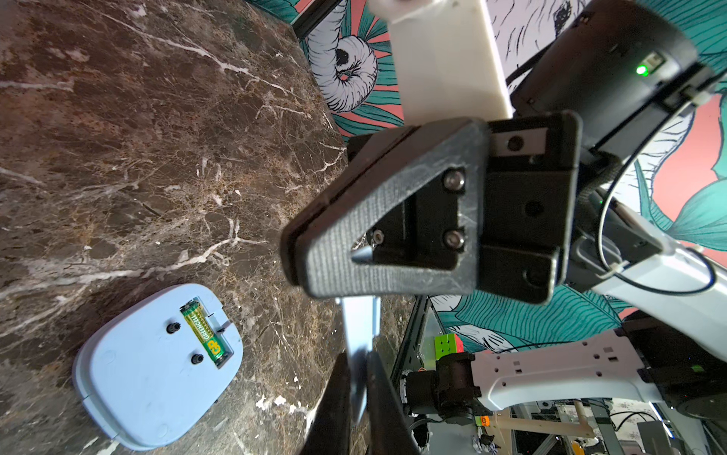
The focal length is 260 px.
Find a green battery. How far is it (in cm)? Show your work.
Position in the image: (193, 310)
Opposite edges: (188, 302), (222, 363)
Apparent size = sqrt((222 - 188)^2 + (363 - 302)^2) = 70 px
Physical size: about 5.7 cm
Depth = focal length * physical size / apparent size = 260 * 5.7 / 70 = 21.2 cm
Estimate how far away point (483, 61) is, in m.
0.102
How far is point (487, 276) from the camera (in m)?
0.108
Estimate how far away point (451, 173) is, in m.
0.093
